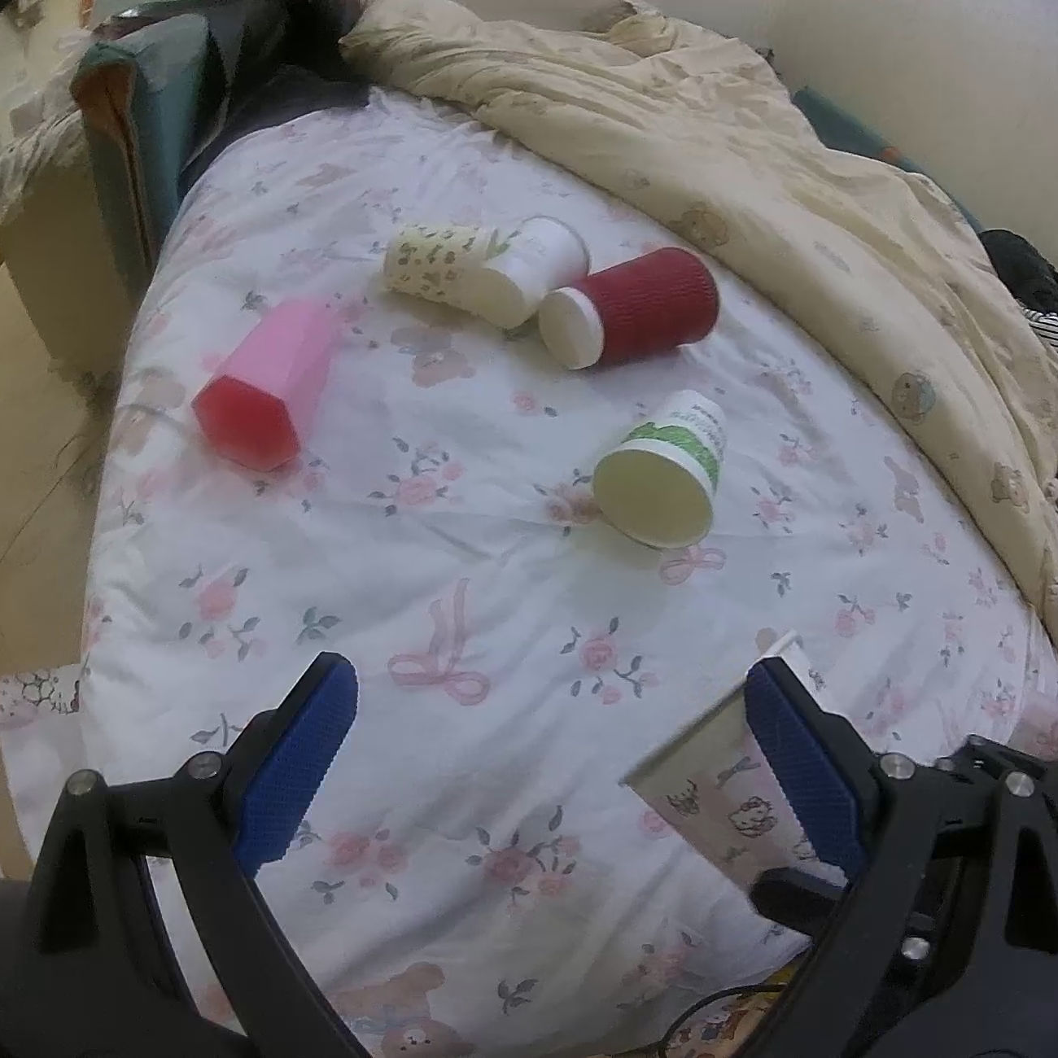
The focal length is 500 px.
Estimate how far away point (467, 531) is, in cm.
26.6
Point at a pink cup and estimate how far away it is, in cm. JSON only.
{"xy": [259, 402], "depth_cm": 21.0}
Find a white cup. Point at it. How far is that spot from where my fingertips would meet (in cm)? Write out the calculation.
Where the fingertips would meet: at (548, 653), depth: about 13.1 cm
White cup: at (657, 483), depth: about 26.2 cm
Forward = object depth - fingertip depth = 26.2 - 13.1 = 13.1 cm
Right of the fingertips: about 5.7 cm
Down from the fingertips: about -5.6 cm
Distance = sqrt(forward^2 + right^2 + down^2) = sqrt(13.1^2 + 5.7^2 + (-5.6)^2) = 15.3 cm
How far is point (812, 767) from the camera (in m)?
0.077
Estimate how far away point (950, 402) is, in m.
0.382
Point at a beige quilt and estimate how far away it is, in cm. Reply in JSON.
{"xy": [661, 111], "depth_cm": 57.3}
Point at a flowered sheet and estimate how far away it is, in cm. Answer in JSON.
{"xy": [475, 890], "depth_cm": 17.6}
